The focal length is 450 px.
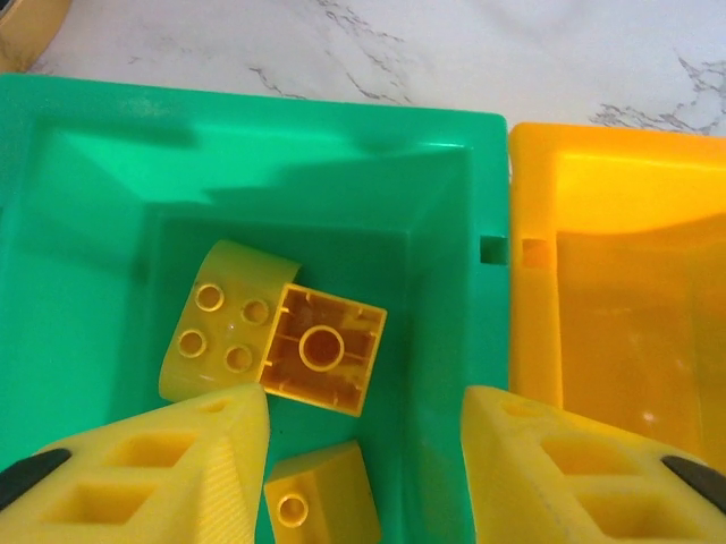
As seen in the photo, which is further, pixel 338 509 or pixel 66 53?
pixel 66 53

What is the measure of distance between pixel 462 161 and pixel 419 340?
6.5 cm

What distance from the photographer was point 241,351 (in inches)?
5.76

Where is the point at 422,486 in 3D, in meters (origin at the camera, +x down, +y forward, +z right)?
(0.067, 0.136, 0.019)

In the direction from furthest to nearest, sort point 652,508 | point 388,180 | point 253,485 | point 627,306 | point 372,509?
point 627,306 > point 372,509 > point 388,180 > point 253,485 > point 652,508

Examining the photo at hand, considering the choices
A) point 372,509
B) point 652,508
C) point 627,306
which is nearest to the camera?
point 652,508

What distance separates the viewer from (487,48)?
201mm

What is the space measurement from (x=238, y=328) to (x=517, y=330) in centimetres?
8.9

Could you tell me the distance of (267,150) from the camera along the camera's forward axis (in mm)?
115

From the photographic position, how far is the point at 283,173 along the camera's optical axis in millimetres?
130

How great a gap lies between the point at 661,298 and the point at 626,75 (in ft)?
0.34

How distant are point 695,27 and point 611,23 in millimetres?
42

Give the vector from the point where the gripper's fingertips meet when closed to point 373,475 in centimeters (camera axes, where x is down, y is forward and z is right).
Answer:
(4.6, 6.8, 0.4)

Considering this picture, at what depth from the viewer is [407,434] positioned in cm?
15.8

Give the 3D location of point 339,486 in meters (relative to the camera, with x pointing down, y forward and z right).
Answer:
(0.069, 0.141, -0.007)

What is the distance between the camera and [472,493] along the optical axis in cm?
8.9

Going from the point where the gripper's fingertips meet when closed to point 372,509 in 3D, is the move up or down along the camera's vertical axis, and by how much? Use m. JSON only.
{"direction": "down", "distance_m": 0.054}

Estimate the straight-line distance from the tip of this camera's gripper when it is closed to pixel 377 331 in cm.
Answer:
4.3

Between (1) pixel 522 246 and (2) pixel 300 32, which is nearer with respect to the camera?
(1) pixel 522 246

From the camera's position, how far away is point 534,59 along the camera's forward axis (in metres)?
0.20

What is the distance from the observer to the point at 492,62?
7.86 inches

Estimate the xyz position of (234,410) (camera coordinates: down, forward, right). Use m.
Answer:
(0.025, 0.078, -0.023)

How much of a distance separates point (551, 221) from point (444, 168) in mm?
31

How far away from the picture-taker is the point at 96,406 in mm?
130

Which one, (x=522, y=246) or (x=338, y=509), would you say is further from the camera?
(x=338, y=509)

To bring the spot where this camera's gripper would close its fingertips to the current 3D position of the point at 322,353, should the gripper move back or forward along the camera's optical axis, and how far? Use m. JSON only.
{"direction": "forward", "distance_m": 0.041}

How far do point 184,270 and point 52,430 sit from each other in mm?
70
